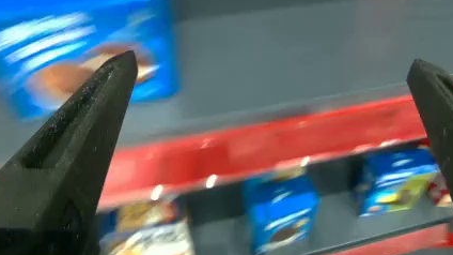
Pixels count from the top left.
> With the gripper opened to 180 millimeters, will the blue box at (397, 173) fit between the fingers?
Yes.
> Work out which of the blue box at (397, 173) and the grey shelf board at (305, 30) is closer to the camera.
The grey shelf board.
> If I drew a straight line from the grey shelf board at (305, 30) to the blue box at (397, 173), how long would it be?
352 millimeters.
